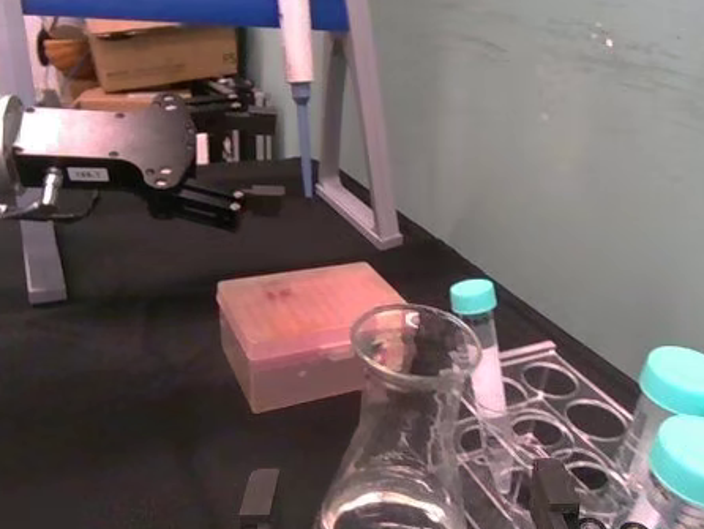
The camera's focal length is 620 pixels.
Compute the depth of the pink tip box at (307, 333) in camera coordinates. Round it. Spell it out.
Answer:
fifteen inches
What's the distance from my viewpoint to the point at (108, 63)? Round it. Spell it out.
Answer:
sixty-eight inches
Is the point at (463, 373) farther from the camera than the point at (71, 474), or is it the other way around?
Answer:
the point at (71, 474)
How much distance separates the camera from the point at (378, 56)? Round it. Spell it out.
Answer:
forty-eight inches
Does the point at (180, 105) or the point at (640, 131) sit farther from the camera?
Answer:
the point at (640, 131)
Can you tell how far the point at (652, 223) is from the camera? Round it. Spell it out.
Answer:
twenty-nine inches
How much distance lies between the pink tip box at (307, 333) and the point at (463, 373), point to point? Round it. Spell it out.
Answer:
eight inches
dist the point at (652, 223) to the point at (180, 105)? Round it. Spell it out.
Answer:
twenty-three inches
